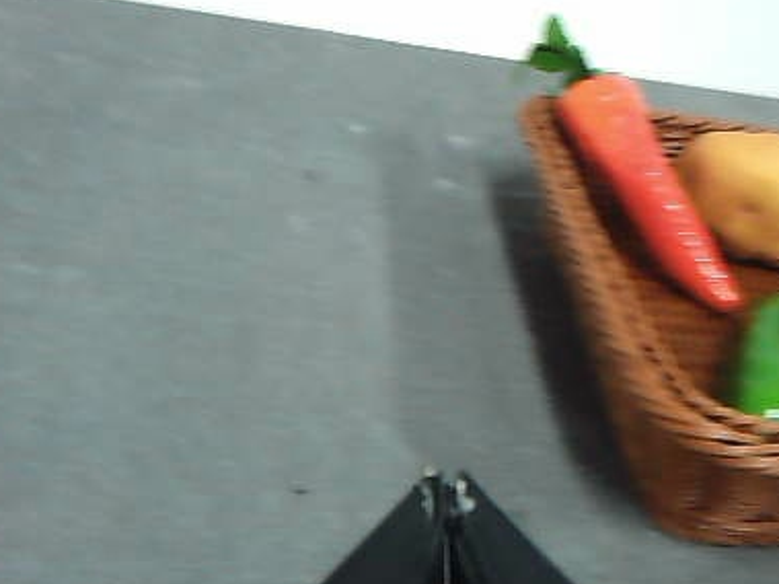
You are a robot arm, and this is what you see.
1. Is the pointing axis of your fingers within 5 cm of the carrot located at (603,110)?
no
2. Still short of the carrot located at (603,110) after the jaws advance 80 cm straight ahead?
no
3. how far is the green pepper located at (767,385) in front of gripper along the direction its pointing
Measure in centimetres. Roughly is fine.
about 18 cm
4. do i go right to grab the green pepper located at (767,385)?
yes
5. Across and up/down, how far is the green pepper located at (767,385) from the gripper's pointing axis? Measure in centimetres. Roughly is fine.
right by 11 cm, down by 7 cm
